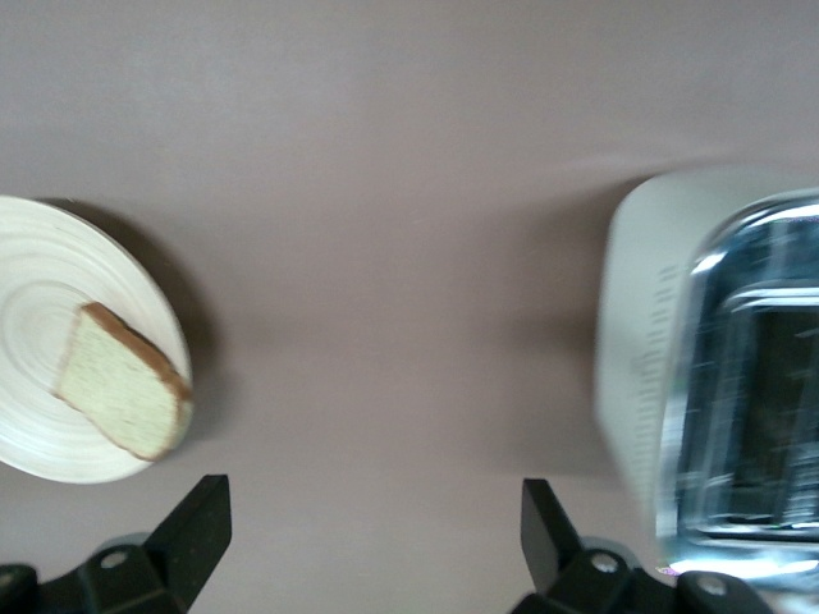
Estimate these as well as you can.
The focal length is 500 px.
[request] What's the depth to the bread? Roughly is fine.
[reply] I'd say 19 in.
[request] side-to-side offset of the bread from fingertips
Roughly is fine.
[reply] My estimate is 11 in to the left.
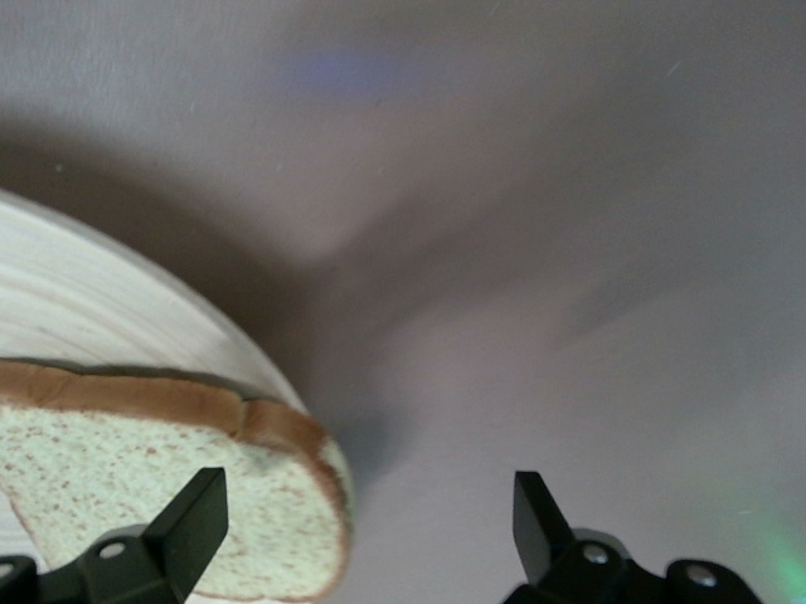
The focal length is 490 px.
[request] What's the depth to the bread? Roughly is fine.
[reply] I'd say 7 in.
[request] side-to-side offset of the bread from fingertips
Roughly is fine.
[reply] My estimate is 4 in to the left.
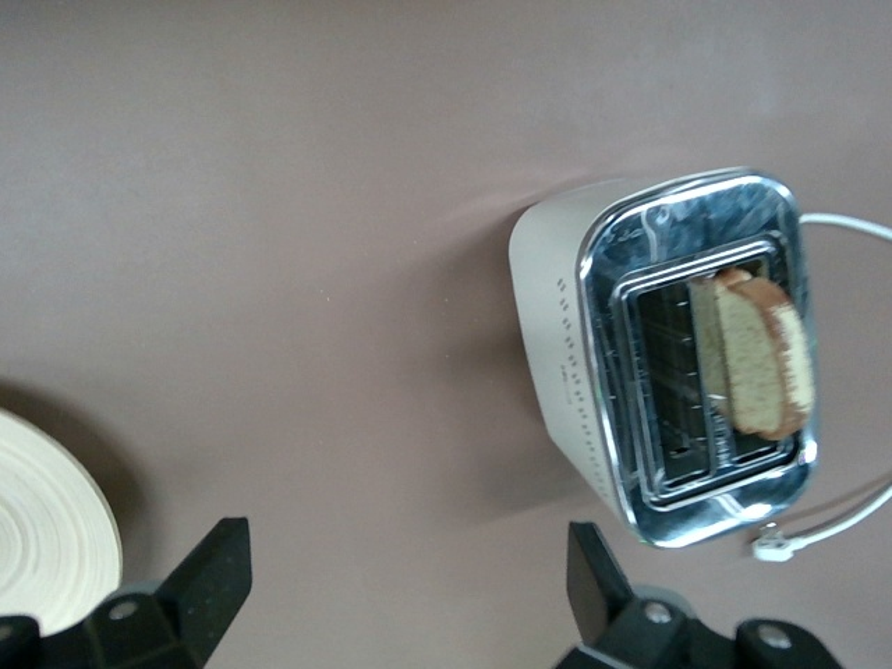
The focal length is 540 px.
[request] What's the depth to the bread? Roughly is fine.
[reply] I'd say 12 in.
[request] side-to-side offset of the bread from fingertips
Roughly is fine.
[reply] My estimate is 7 in to the right.
